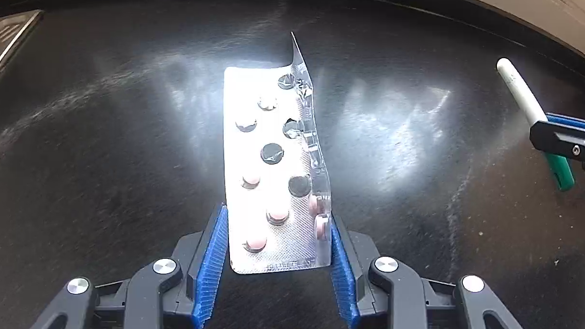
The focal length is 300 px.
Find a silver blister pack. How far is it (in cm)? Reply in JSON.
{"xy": [277, 181], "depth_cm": 12.4}
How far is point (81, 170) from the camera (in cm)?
21.8
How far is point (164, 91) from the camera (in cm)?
26.6
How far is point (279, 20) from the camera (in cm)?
32.8
